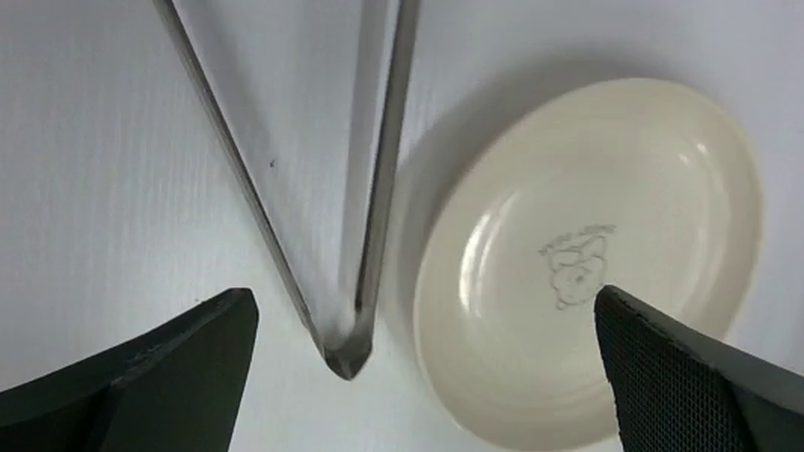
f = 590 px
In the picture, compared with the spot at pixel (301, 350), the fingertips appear higher.
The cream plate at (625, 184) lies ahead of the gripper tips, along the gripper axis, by 126 millimetres.
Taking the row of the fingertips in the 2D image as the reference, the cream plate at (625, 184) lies above it.
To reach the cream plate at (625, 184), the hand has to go right.
